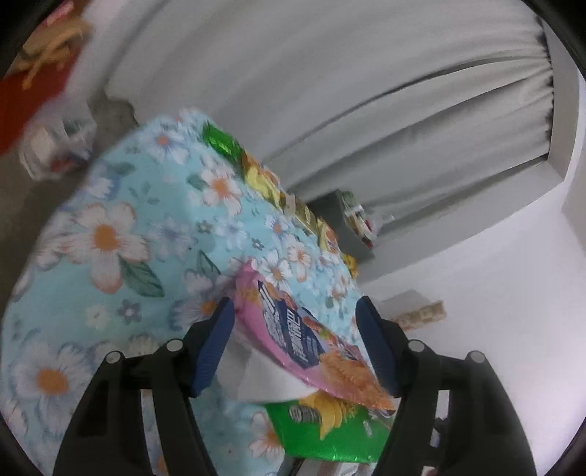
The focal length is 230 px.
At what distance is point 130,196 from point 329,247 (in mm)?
396

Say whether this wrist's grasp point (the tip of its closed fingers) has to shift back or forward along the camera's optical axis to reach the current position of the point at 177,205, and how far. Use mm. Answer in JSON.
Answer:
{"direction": "forward", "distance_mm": 54}

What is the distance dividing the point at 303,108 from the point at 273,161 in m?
0.339

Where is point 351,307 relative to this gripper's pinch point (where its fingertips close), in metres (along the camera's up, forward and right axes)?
(-0.087, 0.295, 0.115)

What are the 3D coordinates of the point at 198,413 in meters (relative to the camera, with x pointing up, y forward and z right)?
(-0.118, 0.117, -0.067)

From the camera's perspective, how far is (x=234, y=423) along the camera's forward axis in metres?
0.132

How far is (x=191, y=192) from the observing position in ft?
0.677

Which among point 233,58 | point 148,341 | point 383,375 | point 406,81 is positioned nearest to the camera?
point 383,375

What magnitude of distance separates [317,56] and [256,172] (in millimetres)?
750

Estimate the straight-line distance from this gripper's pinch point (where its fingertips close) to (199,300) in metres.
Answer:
0.084

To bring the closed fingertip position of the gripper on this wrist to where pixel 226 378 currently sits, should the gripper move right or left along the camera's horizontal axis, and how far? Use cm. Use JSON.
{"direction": "left", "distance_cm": 5.0}

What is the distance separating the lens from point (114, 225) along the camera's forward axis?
127mm

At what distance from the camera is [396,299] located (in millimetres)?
1992

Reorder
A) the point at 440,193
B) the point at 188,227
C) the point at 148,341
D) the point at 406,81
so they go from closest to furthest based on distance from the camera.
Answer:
the point at 148,341 < the point at 188,227 < the point at 406,81 < the point at 440,193

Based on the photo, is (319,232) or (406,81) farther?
(406,81)

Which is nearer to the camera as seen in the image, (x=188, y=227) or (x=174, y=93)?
(x=188, y=227)

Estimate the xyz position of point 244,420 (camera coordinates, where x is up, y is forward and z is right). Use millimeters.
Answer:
(-139, 138, -39)

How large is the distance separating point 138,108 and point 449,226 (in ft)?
6.874

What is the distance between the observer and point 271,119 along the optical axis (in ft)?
2.953

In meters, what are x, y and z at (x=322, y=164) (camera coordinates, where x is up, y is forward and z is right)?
(0.410, 1.084, 0.149)

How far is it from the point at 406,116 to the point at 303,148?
21.72 inches

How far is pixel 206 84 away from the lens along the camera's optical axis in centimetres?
70.1

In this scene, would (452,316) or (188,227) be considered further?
(452,316)

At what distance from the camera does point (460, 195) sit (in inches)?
56.90

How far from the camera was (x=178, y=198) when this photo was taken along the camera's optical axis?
0.189m

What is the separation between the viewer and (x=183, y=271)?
0.165 metres

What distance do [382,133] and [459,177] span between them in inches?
36.00
